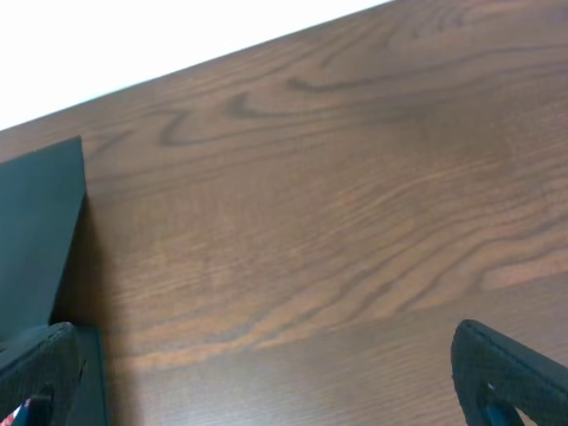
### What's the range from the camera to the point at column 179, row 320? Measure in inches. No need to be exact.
Looking through the camera, the point at column 179, row 320 is about 16 in away.

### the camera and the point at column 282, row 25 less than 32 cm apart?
no

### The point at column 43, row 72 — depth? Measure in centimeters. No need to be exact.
The point at column 43, row 72 appears at a camera distance of 45 cm.

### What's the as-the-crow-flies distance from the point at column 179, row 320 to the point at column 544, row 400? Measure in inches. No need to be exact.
Measured point to point, the point at column 179, row 320 and the point at column 544, row 400 are 15 in apart.

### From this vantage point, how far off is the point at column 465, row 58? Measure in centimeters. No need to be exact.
The point at column 465, row 58 appears at a camera distance of 44 cm.

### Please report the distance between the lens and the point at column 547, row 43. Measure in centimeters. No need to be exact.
The z-distance from the camera to the point at column 547, row 43 is 43 cm.

